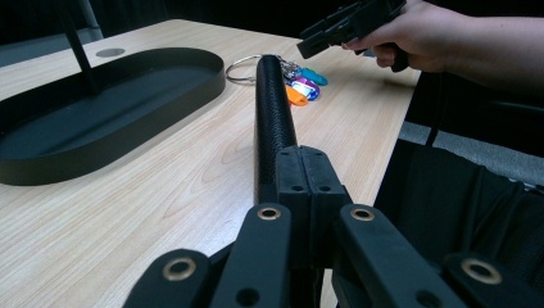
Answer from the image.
farther object (the spot at pixel [450, 19] | the spot at pixel [255, 213]): The spot at pixel [450, 19]
farther object (the spot at pixel [230, 66] | the spot at pixel [417, 217]): The spot at pixel [230, 66]
farther object (the spot at pixel [331, 143] | the spot at pixel [164, 211]): The spot at pixel [331, 143]
measured depth of the spot at pixel [132, 26]: 2102mm
dist the spot at pixel [132, 26] to the spot at pixel [230, 66]: 2092mm
